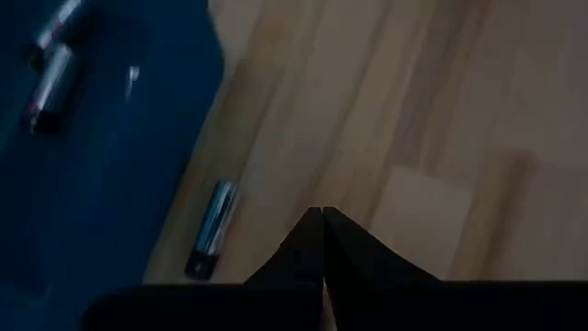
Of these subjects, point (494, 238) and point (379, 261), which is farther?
point (494, 238)

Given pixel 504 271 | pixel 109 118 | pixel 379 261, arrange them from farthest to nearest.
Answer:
pixel 109 118 > pixel 504 271 > pixel 379 261

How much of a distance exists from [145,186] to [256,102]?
6.9 centimetres

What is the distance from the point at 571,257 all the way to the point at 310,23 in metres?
0.173

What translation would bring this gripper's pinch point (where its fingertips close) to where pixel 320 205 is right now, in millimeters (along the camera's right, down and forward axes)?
(2, 0, 41)

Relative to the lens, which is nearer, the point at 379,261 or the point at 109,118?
the point at 379,261

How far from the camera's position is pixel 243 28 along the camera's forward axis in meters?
0.166

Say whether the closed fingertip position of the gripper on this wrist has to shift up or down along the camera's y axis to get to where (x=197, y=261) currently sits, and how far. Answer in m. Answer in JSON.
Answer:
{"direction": "down", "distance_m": 0.027}

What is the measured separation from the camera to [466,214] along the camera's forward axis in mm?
143

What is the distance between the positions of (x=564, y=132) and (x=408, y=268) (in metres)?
0.140

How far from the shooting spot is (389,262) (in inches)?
2.56

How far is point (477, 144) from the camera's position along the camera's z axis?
147 mm

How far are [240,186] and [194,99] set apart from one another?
4.9 centimetres

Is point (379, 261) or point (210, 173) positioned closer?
point (379, 261)

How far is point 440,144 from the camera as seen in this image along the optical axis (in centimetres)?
14.9

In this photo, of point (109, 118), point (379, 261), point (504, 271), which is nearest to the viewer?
point (379, 261)

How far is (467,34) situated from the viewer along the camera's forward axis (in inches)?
6.07

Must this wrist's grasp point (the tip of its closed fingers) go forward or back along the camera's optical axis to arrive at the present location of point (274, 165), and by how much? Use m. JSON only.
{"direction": "forward", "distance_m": 0.046}

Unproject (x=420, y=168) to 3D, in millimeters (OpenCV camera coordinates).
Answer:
(62, 0, 148)

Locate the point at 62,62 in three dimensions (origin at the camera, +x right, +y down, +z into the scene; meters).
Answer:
(-0.129, -0.058, 0.162)

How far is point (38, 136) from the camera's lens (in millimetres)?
167

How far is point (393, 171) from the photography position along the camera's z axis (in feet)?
0.489

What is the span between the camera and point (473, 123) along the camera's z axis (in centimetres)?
14.8

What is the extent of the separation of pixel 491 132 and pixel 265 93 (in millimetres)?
117

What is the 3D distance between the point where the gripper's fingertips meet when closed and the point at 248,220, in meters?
0.056

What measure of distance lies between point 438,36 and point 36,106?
0.217m

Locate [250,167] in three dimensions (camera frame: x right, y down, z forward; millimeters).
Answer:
(-24, 0, 156)
